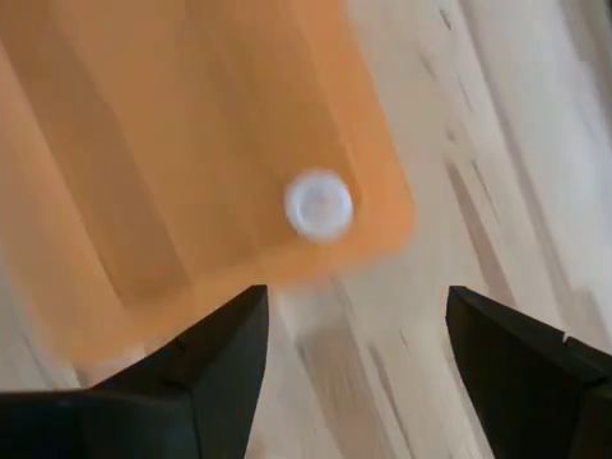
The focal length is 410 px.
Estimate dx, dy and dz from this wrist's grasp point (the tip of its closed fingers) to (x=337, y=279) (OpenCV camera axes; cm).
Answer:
(0.5, 1.3, 15.7)

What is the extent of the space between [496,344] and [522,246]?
0.727 ft

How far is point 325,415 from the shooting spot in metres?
0.273

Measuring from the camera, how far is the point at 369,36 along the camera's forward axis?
0.828 ft

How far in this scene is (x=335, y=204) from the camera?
0.199m

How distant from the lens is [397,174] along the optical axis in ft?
0.858

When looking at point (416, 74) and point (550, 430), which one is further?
point (416, 74)

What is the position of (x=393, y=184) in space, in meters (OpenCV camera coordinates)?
(0.056, -0.029, 0.262)

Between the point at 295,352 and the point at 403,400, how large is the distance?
0.269 ft

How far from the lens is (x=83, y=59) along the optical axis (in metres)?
0.243

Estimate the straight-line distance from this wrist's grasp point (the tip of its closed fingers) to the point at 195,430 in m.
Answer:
0.058

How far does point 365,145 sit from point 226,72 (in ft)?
0.312

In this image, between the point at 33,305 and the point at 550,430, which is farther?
the point at 33,305

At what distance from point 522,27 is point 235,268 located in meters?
0.239

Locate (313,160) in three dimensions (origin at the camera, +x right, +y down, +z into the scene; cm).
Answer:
(0.5, -4.3, 25.7)

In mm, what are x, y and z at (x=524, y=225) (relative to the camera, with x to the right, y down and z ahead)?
(147, -3, 270)

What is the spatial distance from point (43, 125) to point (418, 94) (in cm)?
22.5

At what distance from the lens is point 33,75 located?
0.242 metres

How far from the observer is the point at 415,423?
27.8cm

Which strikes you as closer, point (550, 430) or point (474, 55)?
point (550, 430)

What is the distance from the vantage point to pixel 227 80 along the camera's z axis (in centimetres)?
24.9

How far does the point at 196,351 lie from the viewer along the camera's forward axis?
0.071 metres

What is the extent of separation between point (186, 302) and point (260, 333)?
179mm

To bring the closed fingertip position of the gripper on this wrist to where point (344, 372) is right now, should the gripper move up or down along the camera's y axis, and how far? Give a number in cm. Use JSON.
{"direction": "down", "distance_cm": 7.6}

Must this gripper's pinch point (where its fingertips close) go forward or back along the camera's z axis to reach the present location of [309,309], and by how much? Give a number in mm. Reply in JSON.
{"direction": "forward", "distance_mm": 158}
